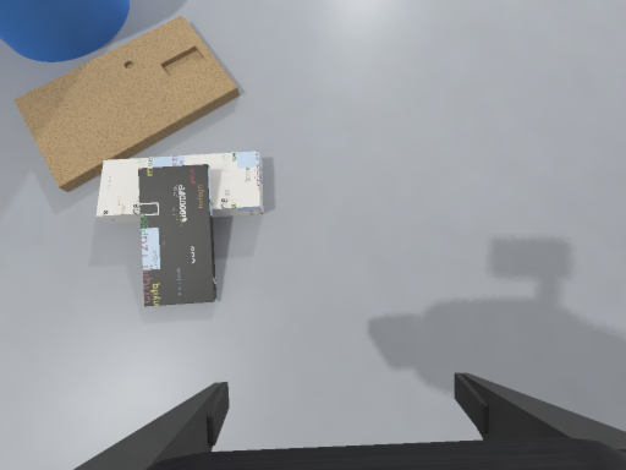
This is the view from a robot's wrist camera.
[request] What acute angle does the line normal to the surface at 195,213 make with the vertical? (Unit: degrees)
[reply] 15°
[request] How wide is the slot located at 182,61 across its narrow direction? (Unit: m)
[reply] 0.02 m
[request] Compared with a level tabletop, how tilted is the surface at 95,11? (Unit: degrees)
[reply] 87°
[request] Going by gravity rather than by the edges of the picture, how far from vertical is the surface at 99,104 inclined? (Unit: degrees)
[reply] 90°
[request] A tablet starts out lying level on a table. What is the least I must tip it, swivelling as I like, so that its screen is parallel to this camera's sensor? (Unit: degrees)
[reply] 17°
